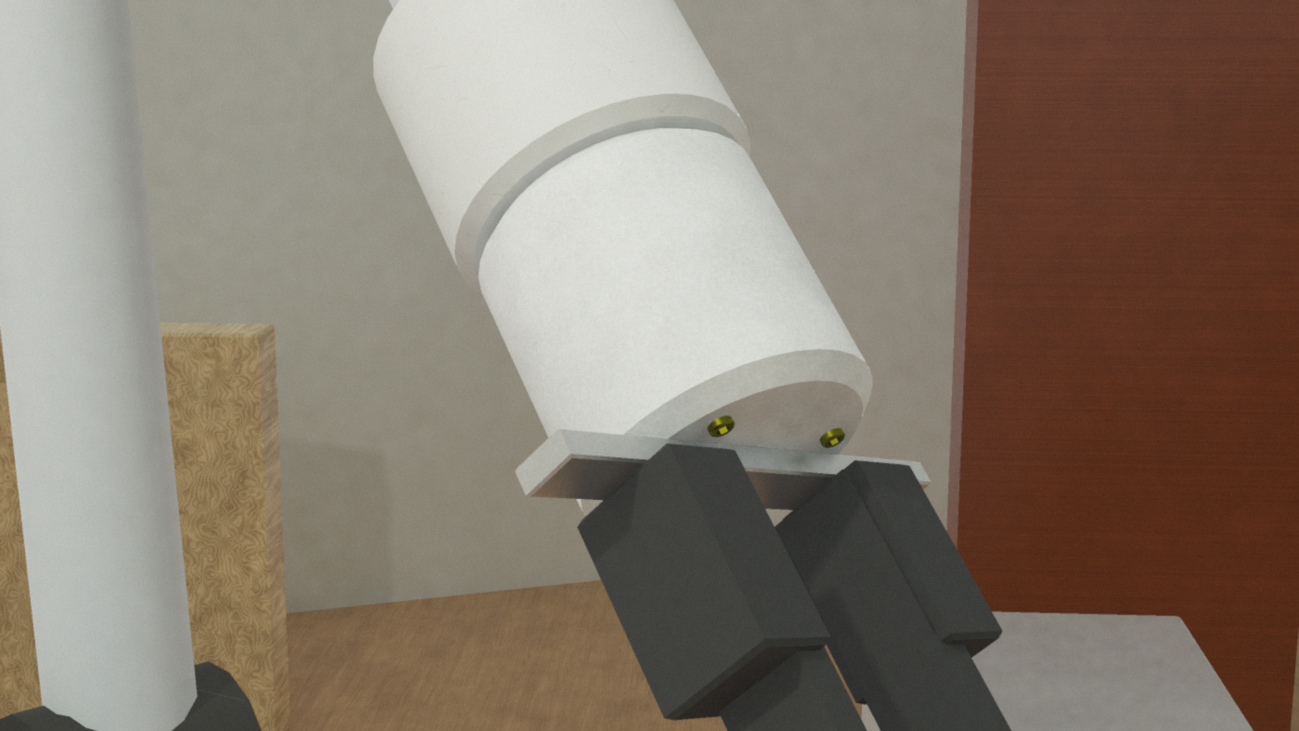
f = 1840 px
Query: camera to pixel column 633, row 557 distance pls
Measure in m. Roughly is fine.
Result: roughly 0.3 m
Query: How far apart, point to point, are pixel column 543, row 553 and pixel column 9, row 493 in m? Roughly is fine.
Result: roughly 1.0 m
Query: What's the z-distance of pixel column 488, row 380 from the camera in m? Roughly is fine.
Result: roughly 3.2 m
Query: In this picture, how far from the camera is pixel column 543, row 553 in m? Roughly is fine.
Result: roughly 3.3 m
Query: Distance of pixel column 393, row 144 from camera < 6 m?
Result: yes
